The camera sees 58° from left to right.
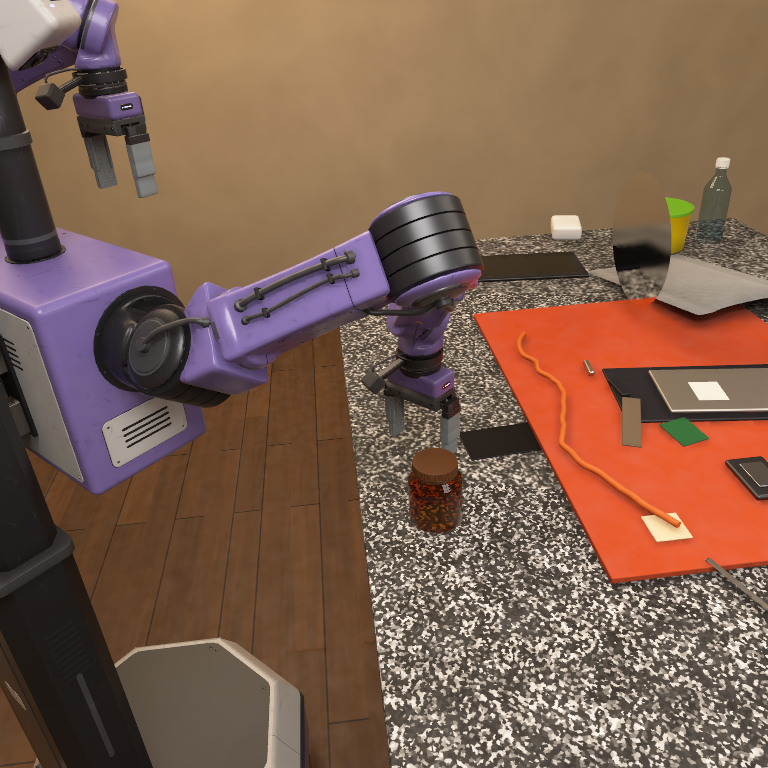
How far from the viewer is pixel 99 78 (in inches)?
36.09

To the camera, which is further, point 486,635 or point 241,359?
point 486,635

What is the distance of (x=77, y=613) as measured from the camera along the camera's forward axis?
0.906m

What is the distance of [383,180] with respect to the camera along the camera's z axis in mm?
3245

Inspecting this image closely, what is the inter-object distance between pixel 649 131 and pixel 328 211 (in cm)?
155.1

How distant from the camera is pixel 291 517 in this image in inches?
84.35

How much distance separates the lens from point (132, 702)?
133.2 cm

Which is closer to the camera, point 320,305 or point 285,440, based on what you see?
point 320,305

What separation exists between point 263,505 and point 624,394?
132.2 cm

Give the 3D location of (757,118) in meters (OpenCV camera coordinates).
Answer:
(1.762, -1.253, 3.284)

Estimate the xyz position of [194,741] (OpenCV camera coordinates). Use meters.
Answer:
(-0.342, 0.645, 1.257)

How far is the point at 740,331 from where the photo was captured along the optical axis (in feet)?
4.648

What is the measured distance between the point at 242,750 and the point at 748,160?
3422 millimetres

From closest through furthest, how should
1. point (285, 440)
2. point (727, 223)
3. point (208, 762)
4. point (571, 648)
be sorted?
1. point (571, 648)
2. point (208, 762)
3. point (727, 223)
4. point (285, 440)

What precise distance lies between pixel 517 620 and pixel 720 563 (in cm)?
27.5

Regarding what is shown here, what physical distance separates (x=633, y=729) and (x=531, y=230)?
9.814 ft

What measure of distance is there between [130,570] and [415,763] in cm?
150.4

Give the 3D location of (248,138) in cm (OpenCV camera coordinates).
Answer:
(-60.2, -109.0, 309.0)

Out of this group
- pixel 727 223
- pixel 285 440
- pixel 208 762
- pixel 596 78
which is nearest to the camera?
pixel 208 762

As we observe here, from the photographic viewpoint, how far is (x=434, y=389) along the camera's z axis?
993 millimetres

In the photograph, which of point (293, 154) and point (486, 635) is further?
point (293, 154)

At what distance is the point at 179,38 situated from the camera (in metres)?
2.867

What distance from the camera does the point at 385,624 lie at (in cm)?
83.9
